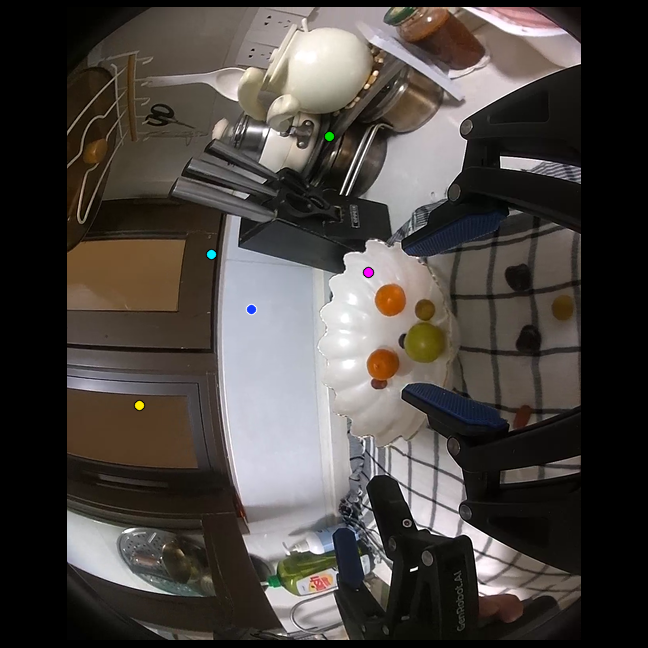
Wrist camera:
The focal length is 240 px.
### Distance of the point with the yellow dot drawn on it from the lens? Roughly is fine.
That's 0.41 m.

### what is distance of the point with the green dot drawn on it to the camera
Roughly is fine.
It's 0.31 m away.

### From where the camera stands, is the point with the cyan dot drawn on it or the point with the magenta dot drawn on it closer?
The point with the magenta dot drawn on it.

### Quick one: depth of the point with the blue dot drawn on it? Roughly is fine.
Its depth is about 0.44 m.

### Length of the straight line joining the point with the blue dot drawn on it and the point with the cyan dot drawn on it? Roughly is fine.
That's roughly 0.17 m.

